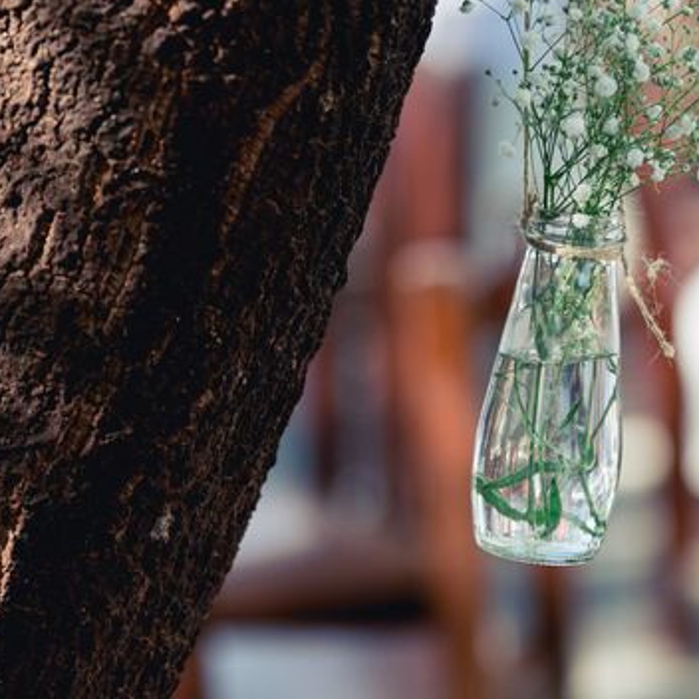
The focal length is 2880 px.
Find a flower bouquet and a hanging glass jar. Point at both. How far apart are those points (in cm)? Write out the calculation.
Flower bouquet: at (580, 169), depth ≈ 116.0 cm
Hanging glass jar: at (553, 400), depth ≈ 116.2 cm
Gap in the image plane ≈ 9.4 cm
Depth gap = 116.2 - 116.0 = 0.2 cm
Distance = √(gap in the image plane² + depth gap²) = √(9.4² + 0.2²) = 9.4 cm
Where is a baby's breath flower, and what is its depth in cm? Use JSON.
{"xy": [644, 62], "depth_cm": 111.9}
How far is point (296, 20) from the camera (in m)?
0.94
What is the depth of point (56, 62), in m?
0.94
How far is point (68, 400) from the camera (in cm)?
96.4
